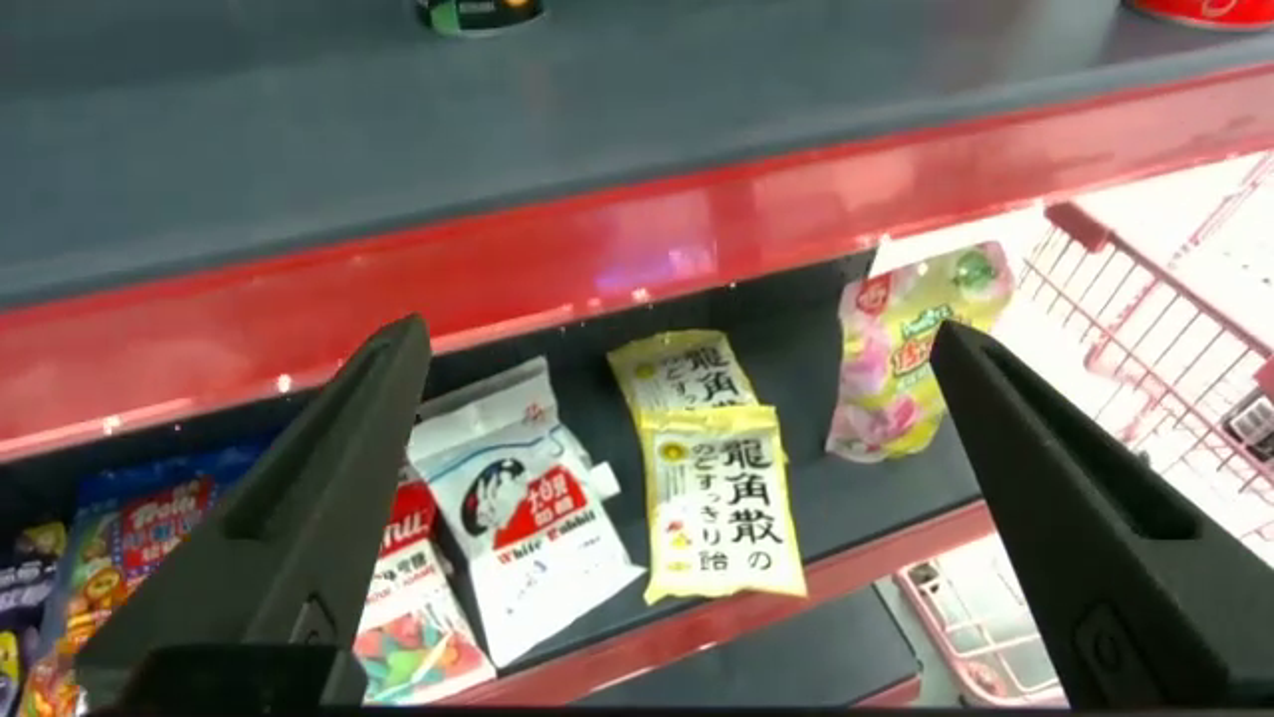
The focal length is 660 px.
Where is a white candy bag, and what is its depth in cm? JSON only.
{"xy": [498, 457], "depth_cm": 56.6}
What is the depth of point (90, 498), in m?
0.553
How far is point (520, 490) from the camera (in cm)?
54.9
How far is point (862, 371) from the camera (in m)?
0.546
